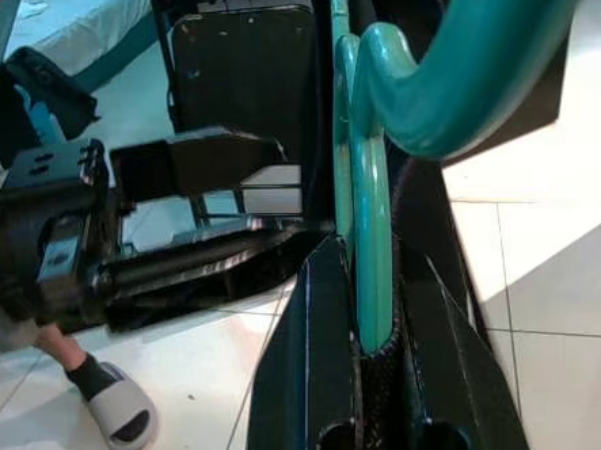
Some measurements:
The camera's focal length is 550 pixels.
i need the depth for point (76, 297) Somewhere near 15.8 cm.
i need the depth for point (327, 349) Somewhere near 7.0 cm.
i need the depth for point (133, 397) Somewhere near 106.8 cm.
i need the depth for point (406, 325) Somewhere near 7.7 cm.
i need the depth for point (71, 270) Somewhere near 15.6 cm.
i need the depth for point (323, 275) Somewhere near 8.1 cm.
